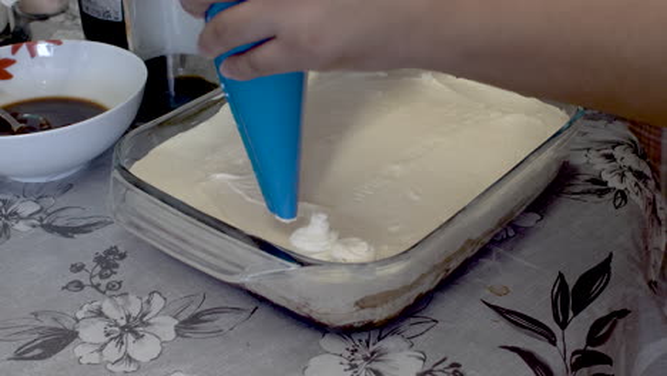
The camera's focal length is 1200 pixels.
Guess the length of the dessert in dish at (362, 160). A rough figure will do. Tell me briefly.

Estimated 13 inches.

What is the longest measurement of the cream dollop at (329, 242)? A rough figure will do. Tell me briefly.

It's about 2 inches long.

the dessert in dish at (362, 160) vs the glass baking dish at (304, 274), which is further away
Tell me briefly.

The dessert in dish, it's more distant.

